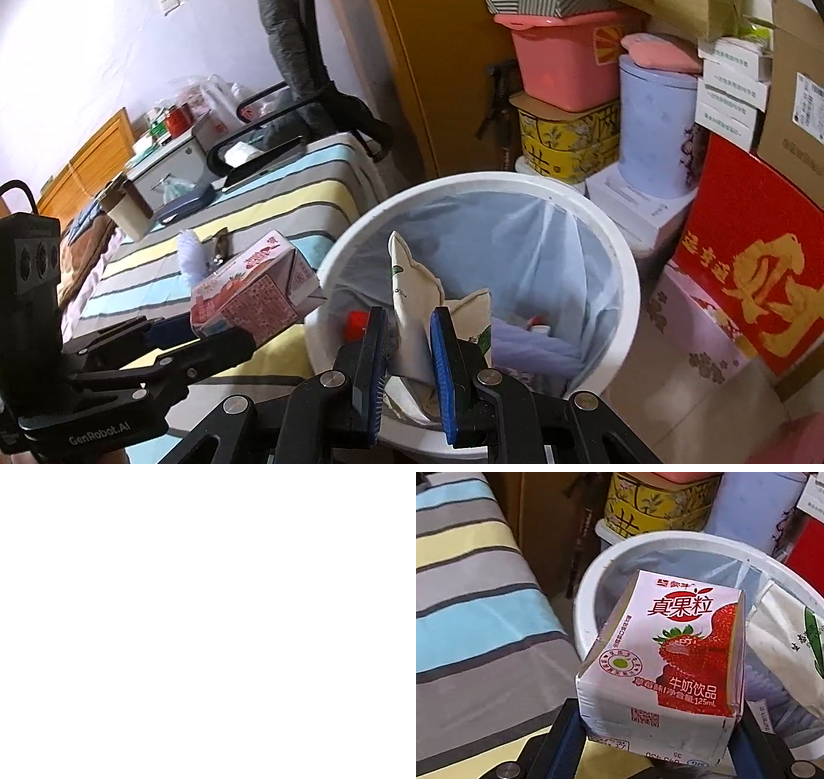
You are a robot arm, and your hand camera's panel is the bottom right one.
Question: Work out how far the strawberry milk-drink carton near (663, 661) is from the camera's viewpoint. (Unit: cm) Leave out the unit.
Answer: 11.0

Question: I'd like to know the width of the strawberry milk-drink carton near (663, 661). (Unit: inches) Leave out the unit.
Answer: 2.0

